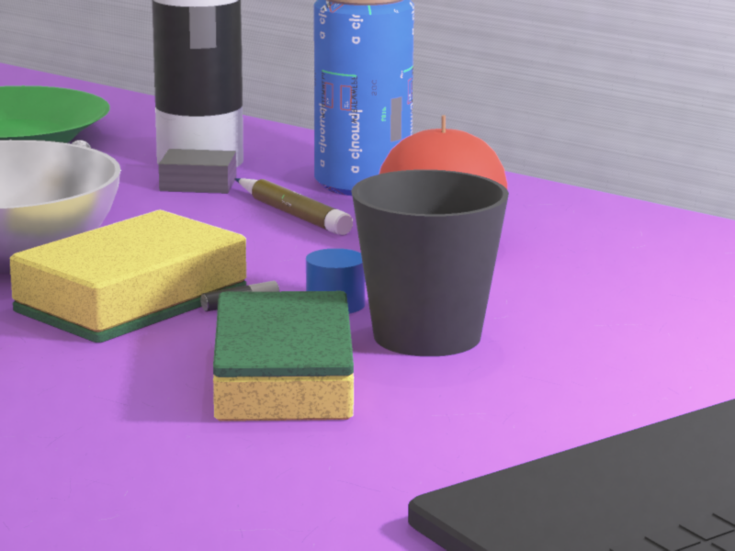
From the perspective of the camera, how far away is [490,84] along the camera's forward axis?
1.59 metres

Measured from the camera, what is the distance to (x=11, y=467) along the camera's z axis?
866 millimetres

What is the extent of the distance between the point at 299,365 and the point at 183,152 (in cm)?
40.3

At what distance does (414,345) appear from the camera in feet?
3.26

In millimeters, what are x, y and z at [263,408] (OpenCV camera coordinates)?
(-50, 63, 912)

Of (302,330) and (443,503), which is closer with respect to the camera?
(443,503)

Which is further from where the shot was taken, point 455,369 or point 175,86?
point 175,86

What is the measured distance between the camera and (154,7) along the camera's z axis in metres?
1.28

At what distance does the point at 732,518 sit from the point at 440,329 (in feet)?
0.77

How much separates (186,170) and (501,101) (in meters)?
0.41

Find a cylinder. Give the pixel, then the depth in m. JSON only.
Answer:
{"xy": [337, 275], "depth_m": 1.042}

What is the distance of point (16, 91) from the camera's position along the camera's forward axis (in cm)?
143.2

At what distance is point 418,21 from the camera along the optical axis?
1621 mm

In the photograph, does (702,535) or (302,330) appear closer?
(702,535)

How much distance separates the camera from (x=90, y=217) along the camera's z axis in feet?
3.59

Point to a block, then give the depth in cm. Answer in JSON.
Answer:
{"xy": [197, 171], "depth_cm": 125.5}

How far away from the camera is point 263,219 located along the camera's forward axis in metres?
1.21

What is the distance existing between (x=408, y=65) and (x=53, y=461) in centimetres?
45.9

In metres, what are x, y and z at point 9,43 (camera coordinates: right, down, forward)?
(-0.364, -0.236, 1.941)
